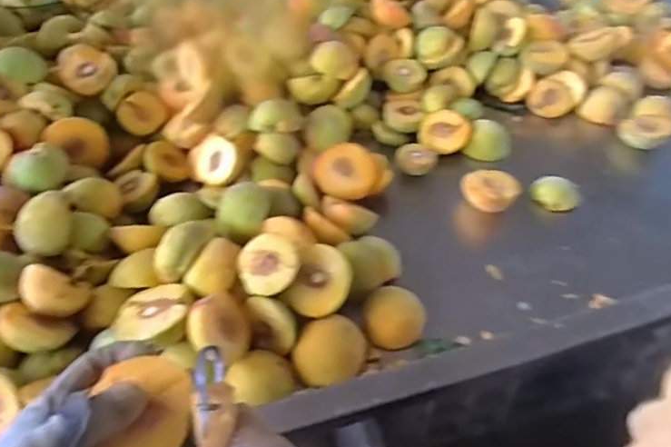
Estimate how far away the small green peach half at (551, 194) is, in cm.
63.0
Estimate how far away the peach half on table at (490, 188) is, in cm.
62.9
